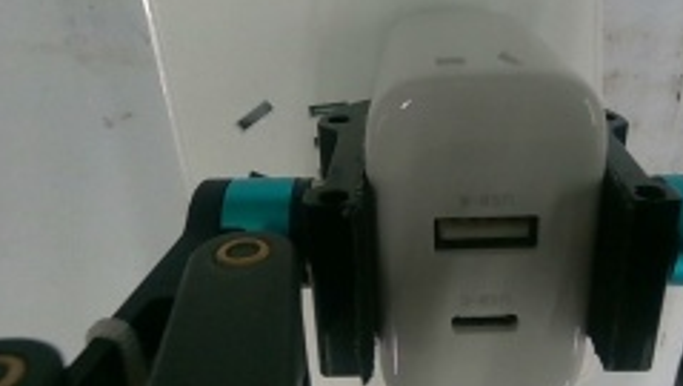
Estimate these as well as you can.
<question>Point to a white USB charger.</question>
<answer>(484, 132)</answer>
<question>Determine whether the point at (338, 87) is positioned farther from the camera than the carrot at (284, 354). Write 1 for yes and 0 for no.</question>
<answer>Not visible.</answer>
<question>How far away from the viewer does the point at (230, 164) sit? In centimetres, please.</question>
<answer>12.7 cm.</answer>
<question>Measure the straight-line distance from the point at (215, 87) to the point at (184, 92). In centimetres, please.</question>
<answer>0.6 cm.</answer>
